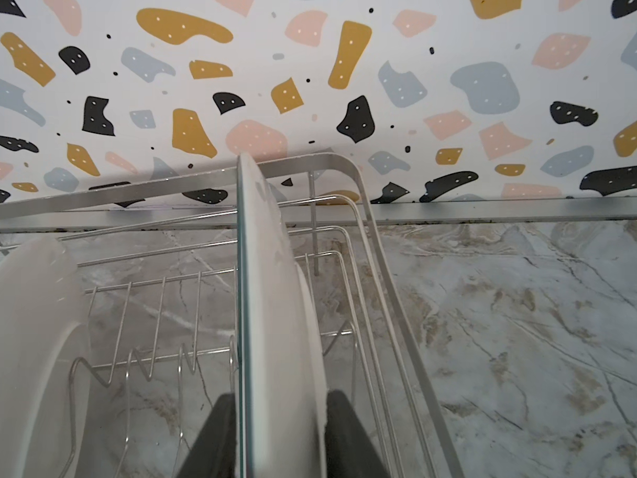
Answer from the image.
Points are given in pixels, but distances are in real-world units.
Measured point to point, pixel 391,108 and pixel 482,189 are 13.8 cm apart.
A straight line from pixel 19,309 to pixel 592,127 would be 40.8 cm long.
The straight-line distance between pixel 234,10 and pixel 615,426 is 35.7 cm.
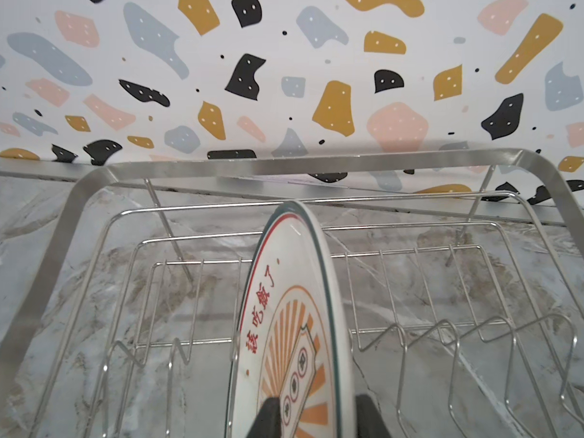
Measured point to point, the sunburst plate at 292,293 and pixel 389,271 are 15.8 cm apart.
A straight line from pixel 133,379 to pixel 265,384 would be 12.5 cm long.
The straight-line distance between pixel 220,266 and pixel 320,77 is 17.9 cm.
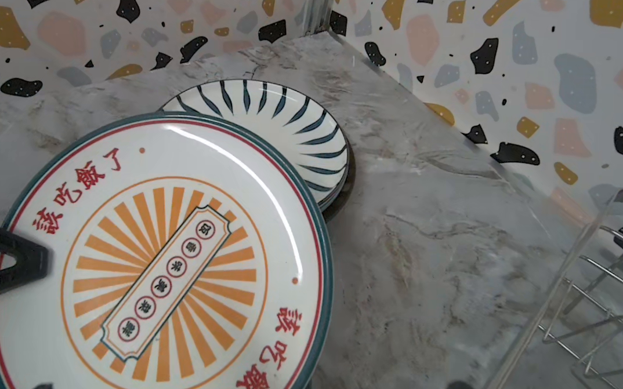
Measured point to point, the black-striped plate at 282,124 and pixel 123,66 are 29.4 cm apart.
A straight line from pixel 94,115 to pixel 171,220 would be 28.3 cm long.
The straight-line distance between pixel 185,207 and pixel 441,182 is 32.4 cm.
